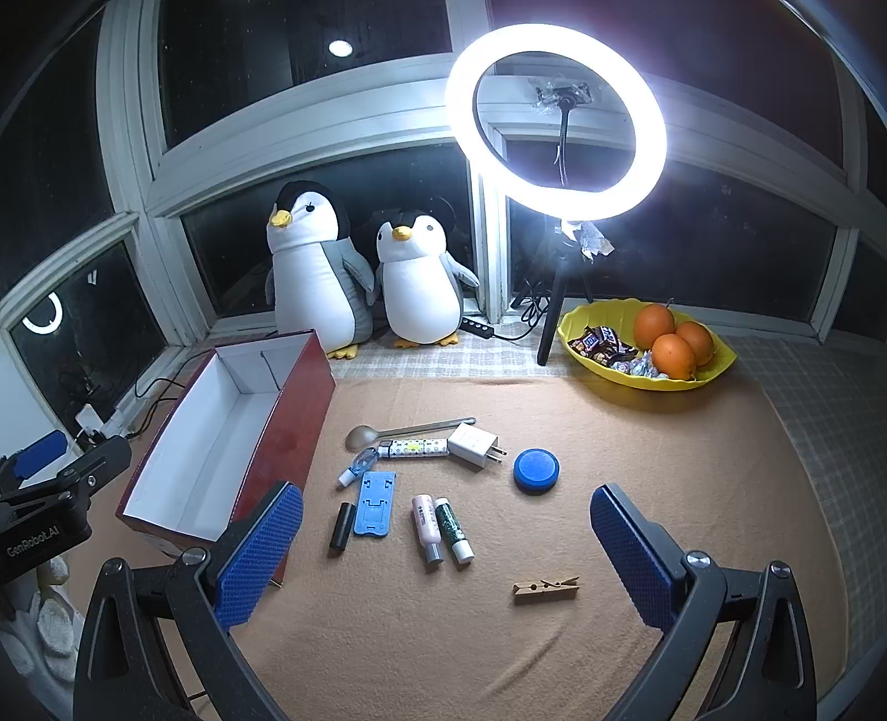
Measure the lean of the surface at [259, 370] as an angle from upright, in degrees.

1 deg.

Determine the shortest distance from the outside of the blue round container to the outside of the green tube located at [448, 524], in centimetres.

7.6 centimetres.

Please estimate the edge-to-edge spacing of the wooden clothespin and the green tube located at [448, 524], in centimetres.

4.8 centimetres.

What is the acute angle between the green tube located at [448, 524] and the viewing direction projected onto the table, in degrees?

18 deg.

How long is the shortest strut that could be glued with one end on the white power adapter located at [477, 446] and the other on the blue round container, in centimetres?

1.7 centimetres.

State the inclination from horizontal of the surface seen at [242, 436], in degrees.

1 deg.

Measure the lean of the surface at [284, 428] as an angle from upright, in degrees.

1 deg.

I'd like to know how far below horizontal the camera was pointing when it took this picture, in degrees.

37 deg.

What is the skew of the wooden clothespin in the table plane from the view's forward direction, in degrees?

82 deg.

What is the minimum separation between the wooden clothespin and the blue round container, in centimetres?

10.2 centimetres.

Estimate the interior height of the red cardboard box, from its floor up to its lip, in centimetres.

10.3 centimetres.

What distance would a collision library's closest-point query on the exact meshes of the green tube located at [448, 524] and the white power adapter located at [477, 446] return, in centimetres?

5.9 centimetres.

